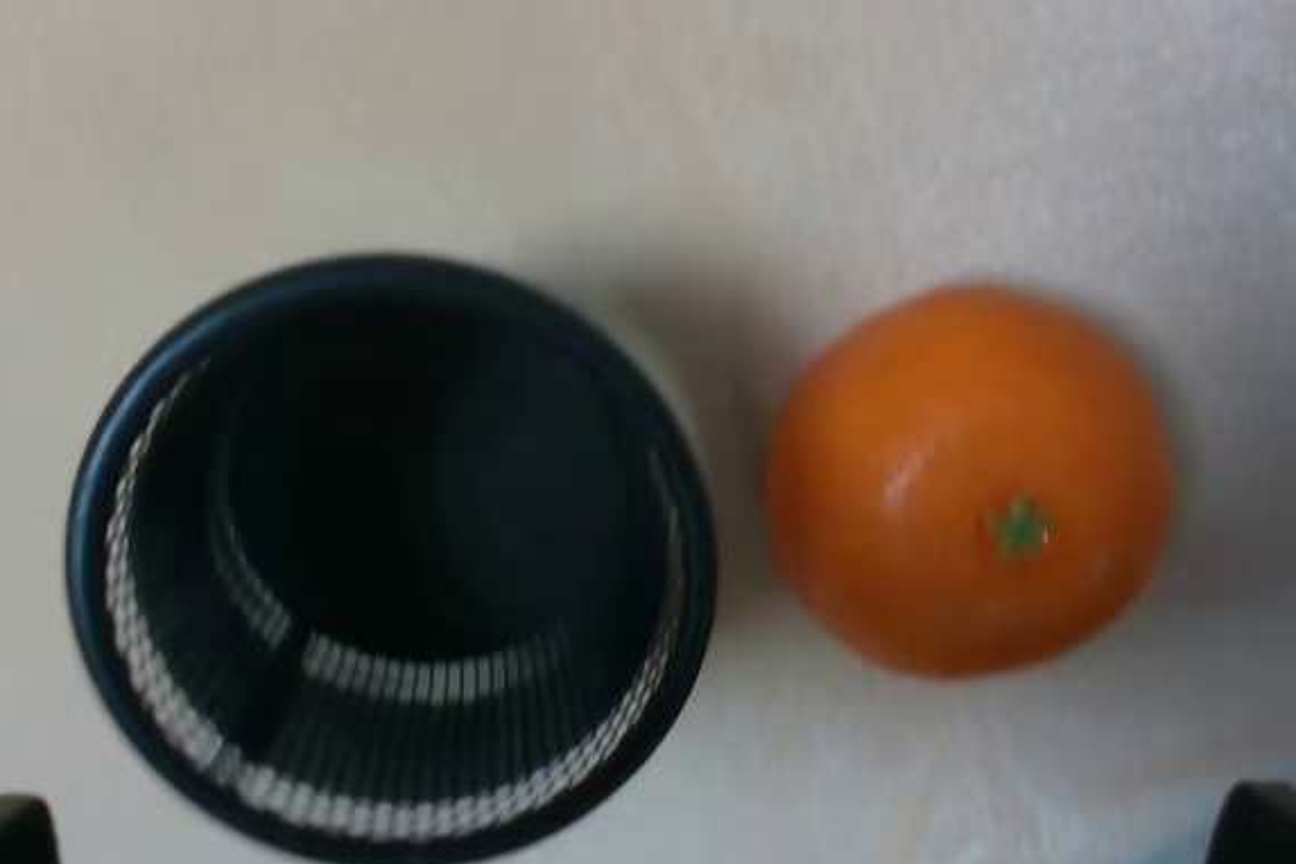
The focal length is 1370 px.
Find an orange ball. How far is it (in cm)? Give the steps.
Location: (971, 464)
Endpoints: (801, 597), (1138, 373)
Span in the image = sqrt((1138 - 801)**2 + (597 - 373)**2) = 405 px
Real span ~ 7.1 cm
Depth = focal length * real span / span in the image = 1370 * 7.1 / 405 = 24.0 cm
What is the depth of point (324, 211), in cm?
26.6
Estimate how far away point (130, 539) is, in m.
0.205
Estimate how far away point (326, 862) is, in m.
0.208
